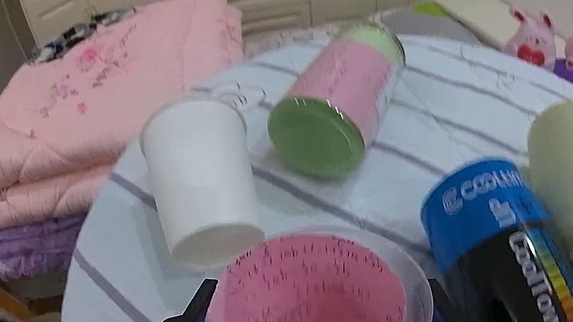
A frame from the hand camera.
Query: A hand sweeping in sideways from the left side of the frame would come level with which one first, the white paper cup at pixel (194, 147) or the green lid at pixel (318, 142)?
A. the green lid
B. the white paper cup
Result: B. the white paper cup
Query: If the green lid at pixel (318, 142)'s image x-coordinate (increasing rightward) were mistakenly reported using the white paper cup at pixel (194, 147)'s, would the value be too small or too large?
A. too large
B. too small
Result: B. too small
